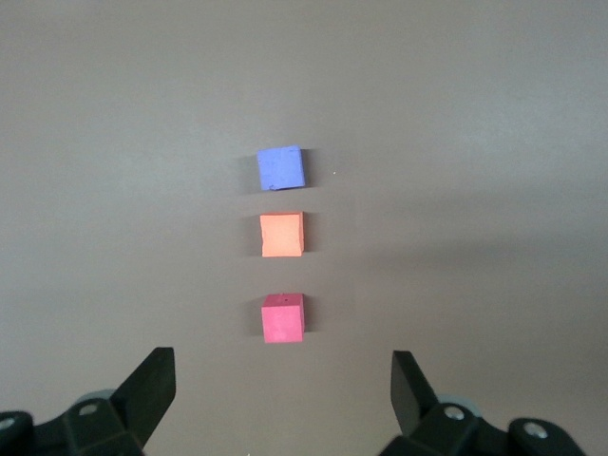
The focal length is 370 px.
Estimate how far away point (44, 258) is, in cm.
63.2
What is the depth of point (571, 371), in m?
0.620
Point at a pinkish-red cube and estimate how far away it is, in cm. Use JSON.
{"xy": [283, 317], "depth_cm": 57.0}
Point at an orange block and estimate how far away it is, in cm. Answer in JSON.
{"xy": [283, 236], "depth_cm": 55.0}
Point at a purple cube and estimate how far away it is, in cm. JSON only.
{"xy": [281, 168], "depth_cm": 53.3}
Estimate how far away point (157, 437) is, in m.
0.674
